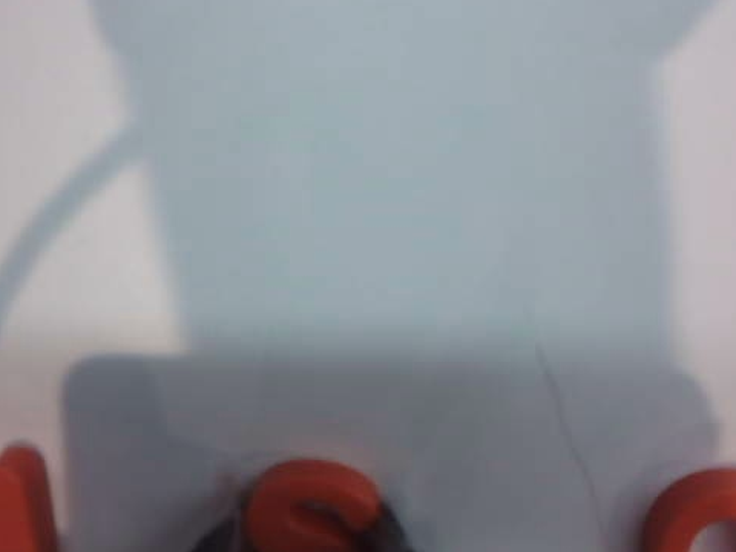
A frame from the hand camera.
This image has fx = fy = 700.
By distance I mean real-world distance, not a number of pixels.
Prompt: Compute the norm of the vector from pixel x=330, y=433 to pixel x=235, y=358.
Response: Roughly 0.7 inches.

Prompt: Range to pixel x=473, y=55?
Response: Roughly 3.5 inches.

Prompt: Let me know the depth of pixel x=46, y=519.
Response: Roughly 4.1 inches.

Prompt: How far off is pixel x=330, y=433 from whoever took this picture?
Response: Roughly 4.0 inches.

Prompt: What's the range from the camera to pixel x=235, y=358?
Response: Roughly 3.9 inches.

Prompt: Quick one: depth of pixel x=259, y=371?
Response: Roughly 3.9 inches.

